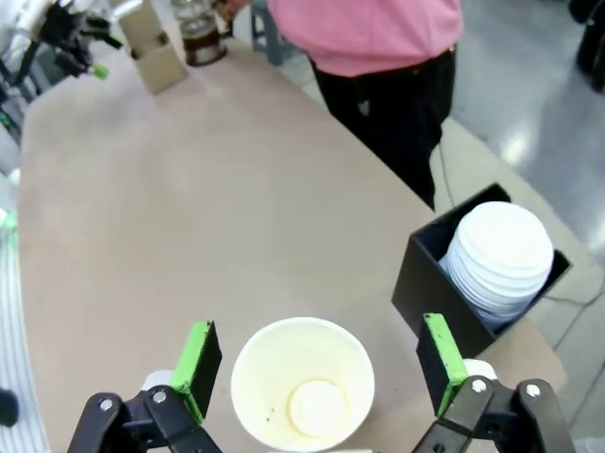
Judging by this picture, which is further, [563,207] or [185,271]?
[563,207]

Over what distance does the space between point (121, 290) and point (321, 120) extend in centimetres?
40.4

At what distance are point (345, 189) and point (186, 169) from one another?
0.252 metres

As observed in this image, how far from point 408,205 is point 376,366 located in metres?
0.216

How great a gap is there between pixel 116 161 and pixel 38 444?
548 mm

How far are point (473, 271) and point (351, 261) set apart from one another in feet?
0.614

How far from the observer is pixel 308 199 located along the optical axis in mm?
489

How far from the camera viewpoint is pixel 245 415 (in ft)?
0.679

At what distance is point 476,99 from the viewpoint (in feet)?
6.293

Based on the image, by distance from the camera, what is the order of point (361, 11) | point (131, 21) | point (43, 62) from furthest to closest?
point (43, 62), point (131, 21), point (361, 11)

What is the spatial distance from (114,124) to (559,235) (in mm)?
1717

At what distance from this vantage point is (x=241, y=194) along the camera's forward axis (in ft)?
1.663

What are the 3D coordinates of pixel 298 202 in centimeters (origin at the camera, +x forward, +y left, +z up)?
(48.9, 0.6, 3.2)

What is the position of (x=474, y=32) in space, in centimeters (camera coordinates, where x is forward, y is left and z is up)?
(241.9, -140.6, 159.3)

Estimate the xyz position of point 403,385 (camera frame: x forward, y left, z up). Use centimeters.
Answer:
(34.3, -10.6, -16.5)

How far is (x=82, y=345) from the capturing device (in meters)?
0.397

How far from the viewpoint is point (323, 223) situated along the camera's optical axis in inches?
18.34

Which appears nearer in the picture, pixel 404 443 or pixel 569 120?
pixel 404 443

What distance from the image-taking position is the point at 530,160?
161.8 cm

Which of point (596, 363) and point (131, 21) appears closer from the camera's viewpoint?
point (131, 21)

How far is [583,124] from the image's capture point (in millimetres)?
1749

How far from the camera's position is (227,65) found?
28.18 inches

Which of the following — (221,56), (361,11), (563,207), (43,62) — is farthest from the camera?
(43,62)
